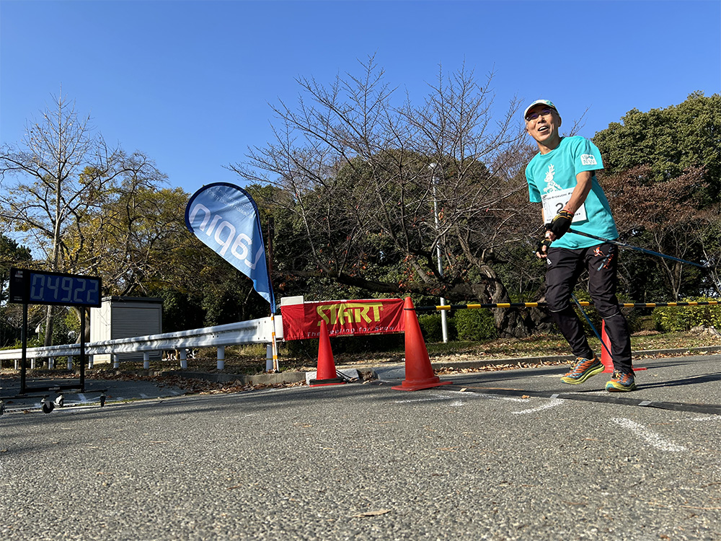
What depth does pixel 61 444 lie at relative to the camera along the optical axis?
3.44m

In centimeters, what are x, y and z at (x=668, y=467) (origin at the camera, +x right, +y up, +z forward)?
(126, -81, 222)

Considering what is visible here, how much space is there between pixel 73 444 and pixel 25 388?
400cm

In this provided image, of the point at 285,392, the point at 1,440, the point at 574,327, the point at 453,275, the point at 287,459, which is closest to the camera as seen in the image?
the point at 287,459

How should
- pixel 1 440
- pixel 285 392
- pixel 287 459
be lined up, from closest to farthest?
pixel 287 459 → pixel 1 440 → pixel 285 392

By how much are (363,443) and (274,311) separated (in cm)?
668

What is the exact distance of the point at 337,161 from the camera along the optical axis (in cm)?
1338

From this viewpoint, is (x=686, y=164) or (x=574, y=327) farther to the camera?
(x=686, y=164)

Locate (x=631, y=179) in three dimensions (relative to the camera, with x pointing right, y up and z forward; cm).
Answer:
(1208, 406, 2409)

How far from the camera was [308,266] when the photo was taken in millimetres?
21141

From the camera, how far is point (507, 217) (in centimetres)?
1385

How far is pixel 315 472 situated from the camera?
240 cm

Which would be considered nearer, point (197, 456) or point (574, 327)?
point (197, 456)

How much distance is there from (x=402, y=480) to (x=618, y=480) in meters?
0.83

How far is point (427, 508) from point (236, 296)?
26.7m

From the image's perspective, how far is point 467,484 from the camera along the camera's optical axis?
212 centimetres

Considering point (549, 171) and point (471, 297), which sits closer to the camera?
point (549, 171)

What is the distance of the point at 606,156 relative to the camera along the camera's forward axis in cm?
2906

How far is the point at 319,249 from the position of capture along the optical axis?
615 inches

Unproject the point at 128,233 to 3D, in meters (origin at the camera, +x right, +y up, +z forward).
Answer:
(-8.50, 1.36, 19.86)

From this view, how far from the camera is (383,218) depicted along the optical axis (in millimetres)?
13781

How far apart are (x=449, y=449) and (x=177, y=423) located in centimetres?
229

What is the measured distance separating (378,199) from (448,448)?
10696 mm
